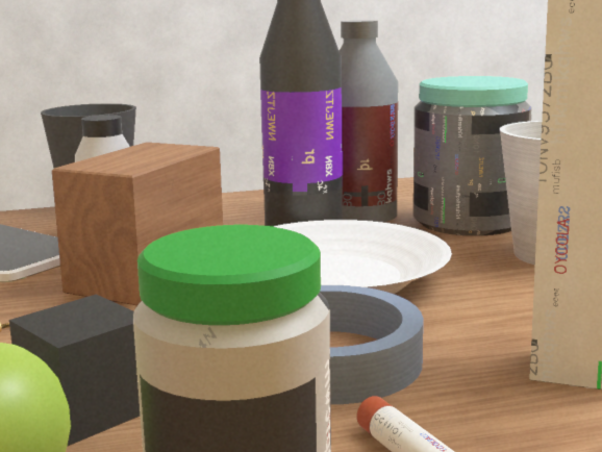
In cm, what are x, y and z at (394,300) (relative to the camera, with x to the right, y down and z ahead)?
(5.0, 4.0, 45.4)

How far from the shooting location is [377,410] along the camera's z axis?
0.359 meters

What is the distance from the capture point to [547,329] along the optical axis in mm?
405

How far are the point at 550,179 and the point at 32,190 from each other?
29.22 inches

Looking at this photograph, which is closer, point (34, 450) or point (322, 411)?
point (322, 411)

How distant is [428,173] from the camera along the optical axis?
651 millimetres

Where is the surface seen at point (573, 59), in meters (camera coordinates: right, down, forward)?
(0.118, -0.072, 0.369)

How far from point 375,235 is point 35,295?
0.769 feet

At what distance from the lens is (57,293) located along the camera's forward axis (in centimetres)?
54.5

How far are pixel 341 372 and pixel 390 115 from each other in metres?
0.327

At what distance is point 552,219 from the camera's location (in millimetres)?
390

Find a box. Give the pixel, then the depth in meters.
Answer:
(592, 157), 0.377 meters

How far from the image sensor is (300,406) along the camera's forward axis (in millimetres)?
253

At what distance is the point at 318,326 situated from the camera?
0.834 ft

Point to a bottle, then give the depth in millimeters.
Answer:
(368, 126), 666 millimeters

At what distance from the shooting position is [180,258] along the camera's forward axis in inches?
9.96

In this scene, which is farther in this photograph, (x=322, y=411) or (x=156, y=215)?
(x=156, y=215)

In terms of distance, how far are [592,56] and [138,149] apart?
0.320m
